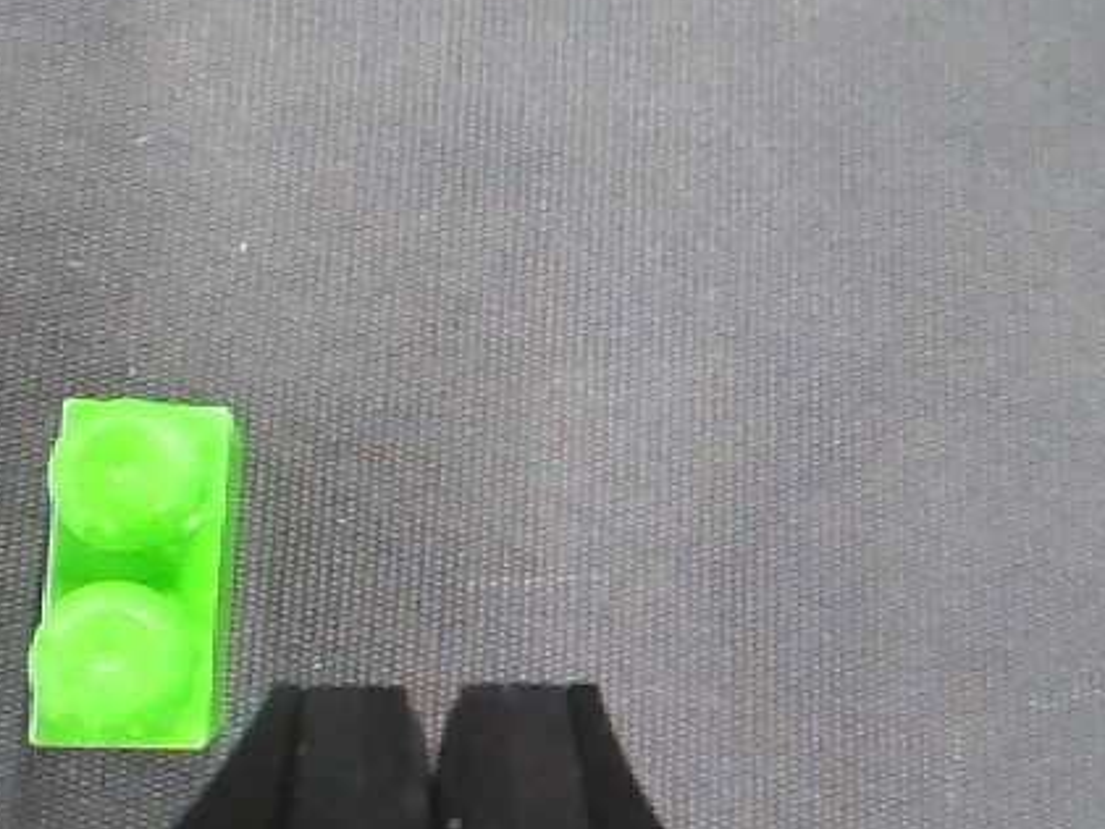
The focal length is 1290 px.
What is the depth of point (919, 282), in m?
0.29
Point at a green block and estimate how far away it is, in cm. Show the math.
Position in the image: (129, 644)
Endpoints: (121, 745), (148, 402)
Apparent size = sqrt((148 - 121)^2 + (745 - 402)^2) = 344 px
Real size: about 5.9 cm
Depth = focal length * real size / apparent size = 1290 * 5.9 / 344 = 22.1 cm
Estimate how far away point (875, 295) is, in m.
0.29
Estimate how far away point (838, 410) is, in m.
0.29
